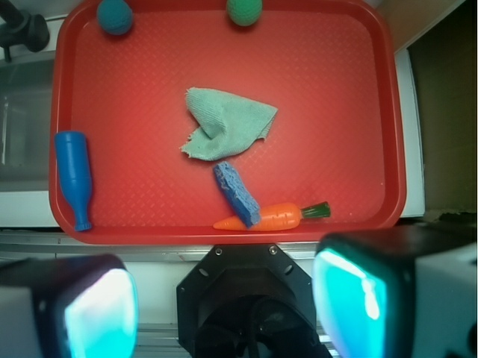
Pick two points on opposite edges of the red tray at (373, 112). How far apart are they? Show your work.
Actual size ≈ 41.1 cm
Edge pixels: (51, 122), (400, 122)
Size in the image = 400 − 51 = 349 px
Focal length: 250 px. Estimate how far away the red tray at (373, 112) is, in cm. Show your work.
Depth = focal length × actual size ÷ size in the image = 250 × 41.1 ÷ 349 = 29.4 cm
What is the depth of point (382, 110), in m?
0.291
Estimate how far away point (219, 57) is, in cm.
29.4
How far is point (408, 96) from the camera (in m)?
0.304
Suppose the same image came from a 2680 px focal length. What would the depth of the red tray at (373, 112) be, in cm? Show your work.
Depth = focal length × actual size ÷ size in the image = 2680 × 41.1 ÷ 349 = 315.6 cm
